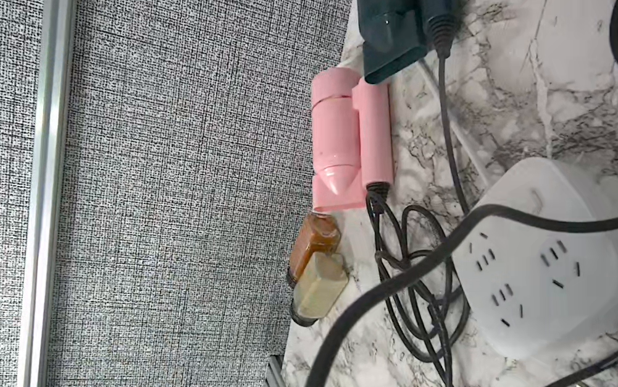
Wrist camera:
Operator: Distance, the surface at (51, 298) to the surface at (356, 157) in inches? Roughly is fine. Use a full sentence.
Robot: The distance of the surface at (51, 298) from the surface at (356, 157) is about 20 inches.
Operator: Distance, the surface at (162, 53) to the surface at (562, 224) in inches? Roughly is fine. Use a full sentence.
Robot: The distance of the surface at (162, 53) from the surface at (562, 224) is about 23 inches.
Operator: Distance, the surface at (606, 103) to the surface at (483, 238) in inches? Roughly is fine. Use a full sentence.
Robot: The distance of the surface at (606, 103) from the surface at (483, 238) is about 4 inches.
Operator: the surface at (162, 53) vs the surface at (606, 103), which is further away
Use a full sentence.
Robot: Ranking the surface at (162, 53) and the surface at (606, 103) by depth, the farther comes out as the surface at (162, 53).
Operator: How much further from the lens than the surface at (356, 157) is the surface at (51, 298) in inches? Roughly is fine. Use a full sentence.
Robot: How much farther the surface at (51, 298) is than the surface at (356, 157) from the camera: 6 inches.
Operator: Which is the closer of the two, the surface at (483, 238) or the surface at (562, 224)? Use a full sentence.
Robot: From the camera's viewpoint, the closer of the surface at (483, 238) and the surface at (562, 224) is the surface at (562, 224).
